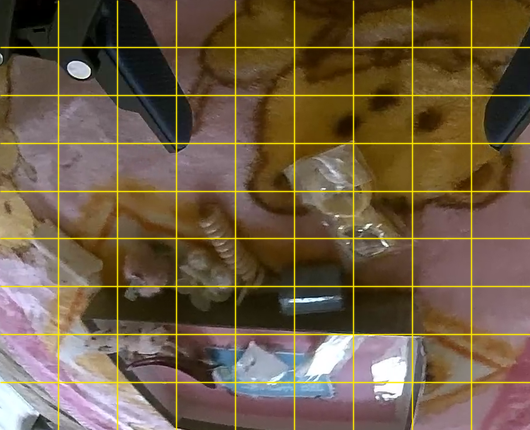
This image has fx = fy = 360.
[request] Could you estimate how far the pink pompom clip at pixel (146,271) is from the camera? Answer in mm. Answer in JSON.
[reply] {"result_mm": 254}
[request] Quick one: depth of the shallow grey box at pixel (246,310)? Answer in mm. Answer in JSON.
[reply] {"result_mm": 256}
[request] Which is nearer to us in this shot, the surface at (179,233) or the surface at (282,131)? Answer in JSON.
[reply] {"result": "surface at (282,131)"}
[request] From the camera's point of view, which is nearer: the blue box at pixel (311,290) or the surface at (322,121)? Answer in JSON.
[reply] {"result": "surface at (322,121)"}
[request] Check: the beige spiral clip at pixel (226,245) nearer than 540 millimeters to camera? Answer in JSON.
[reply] {"result": true}
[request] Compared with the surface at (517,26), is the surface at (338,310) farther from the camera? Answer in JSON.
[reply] {"result": true}
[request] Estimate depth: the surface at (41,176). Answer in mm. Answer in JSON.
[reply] {"result_mm": 268}
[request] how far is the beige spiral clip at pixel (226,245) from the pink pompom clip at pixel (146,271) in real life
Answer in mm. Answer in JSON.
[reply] {"result_mm": 67}
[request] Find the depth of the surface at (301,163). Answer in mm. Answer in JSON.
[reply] {"result_mm": 199}
